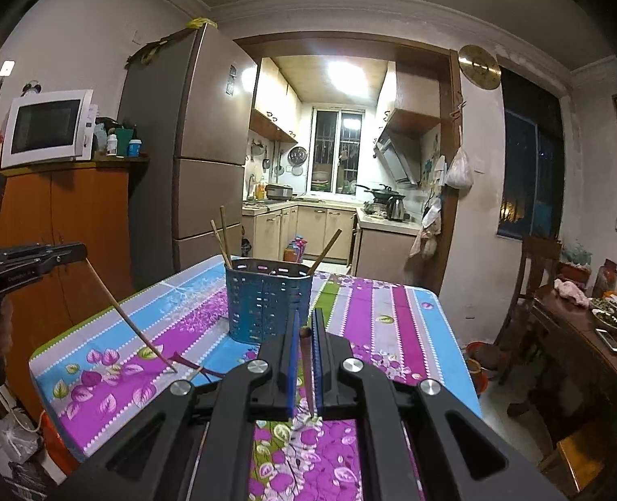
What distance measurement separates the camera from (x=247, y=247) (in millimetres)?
1963

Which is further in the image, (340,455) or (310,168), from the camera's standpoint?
(310,168)

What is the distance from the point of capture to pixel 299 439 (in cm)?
24.4

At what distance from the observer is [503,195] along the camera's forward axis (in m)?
1.30

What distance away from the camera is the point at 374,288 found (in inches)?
28.98

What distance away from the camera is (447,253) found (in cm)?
143.1

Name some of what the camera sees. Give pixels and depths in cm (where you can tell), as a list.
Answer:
- blue perforated utensil holder (266,302): 40.5 cm
- orange cabinet (81,217)
- table (385,327): 52.4 cm

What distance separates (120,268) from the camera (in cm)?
90.5

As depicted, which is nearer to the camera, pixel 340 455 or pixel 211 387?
pixel 211 387

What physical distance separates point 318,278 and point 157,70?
128.8 cm

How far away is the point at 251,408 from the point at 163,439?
2.9 cm

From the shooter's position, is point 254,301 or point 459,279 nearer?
point 254,301

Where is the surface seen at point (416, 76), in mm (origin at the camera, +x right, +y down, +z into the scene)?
(829, -1346, 1427)

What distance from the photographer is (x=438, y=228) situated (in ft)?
4.78

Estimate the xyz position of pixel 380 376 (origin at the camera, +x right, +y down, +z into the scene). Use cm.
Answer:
(2.4, 4.1, 7.1)

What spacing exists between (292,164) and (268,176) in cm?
43.7

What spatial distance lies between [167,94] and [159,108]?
7.9 cm

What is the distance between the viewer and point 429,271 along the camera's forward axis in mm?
1651
